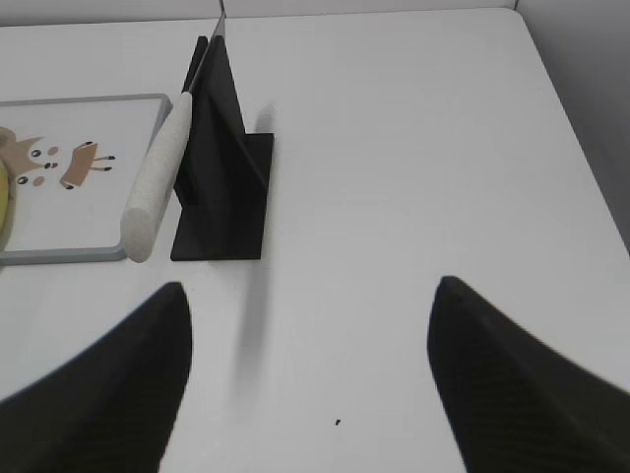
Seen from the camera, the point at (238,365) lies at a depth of 361 mm.
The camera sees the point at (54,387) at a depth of 75 mm.
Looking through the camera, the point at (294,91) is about 557 mm away.
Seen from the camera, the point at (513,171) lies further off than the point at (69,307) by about 63 mm.
